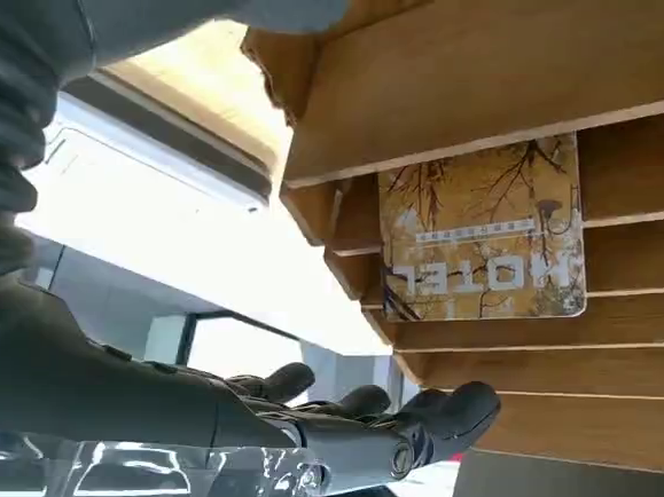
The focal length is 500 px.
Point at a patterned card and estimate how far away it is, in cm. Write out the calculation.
Location: (479, 208)
Opposite edges: (383, 236), (581, 224)
Size in the image = sqrt((581 - 383)^2 + (236 - 224)^2) = 198 px
True size: about 5.1 cm
Depth = focal length * true size / size in the image = 500 * 5.1 / 198 = 12.9 cm
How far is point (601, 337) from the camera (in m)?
0.143
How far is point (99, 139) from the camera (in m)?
0.220
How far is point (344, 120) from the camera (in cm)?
13.3
